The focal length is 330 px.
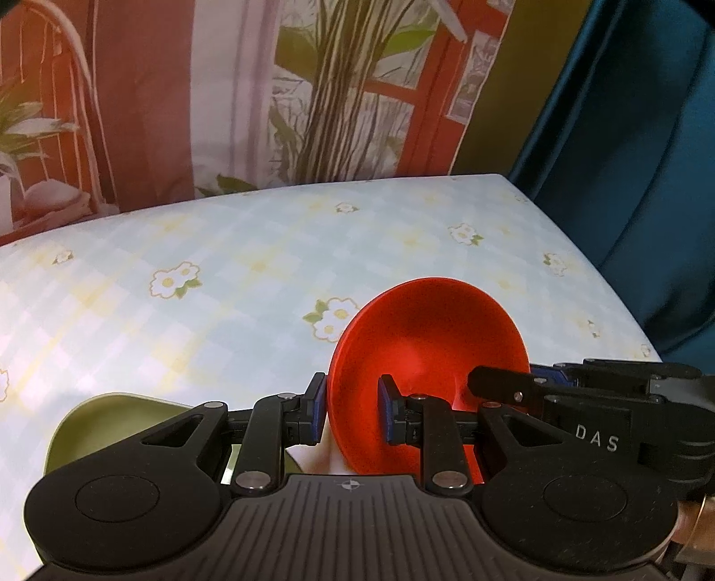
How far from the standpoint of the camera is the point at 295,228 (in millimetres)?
328

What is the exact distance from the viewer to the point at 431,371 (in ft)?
0.674

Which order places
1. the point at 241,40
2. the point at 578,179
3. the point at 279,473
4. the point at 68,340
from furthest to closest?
the point at 578,179 → the point at 241,40 → the point at 68,340 → the point at 279,473

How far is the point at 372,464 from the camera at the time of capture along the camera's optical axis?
14.8 centimetres

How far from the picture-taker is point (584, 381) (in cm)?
16.3

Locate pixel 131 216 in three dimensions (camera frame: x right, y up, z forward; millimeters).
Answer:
(-245, 94, 306)

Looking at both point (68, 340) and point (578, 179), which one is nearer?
point (68, 340)

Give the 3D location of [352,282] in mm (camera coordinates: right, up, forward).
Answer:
(2, 16, 296)

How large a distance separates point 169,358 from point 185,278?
0.078 meters

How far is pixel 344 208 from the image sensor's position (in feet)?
1.203

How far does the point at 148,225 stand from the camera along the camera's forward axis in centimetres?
29.5

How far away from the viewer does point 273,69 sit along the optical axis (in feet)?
1.008

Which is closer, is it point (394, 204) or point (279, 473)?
point (279, 473)

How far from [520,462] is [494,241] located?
37.0cm

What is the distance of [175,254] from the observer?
10.90 inches

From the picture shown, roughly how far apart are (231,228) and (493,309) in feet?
0.827

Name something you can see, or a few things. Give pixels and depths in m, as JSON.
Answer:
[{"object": "green bowl", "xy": [112, 429], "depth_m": 0.142}, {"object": "floral tablecloth", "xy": [268, 268], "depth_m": 0.287}]

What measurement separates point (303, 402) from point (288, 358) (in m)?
0.129
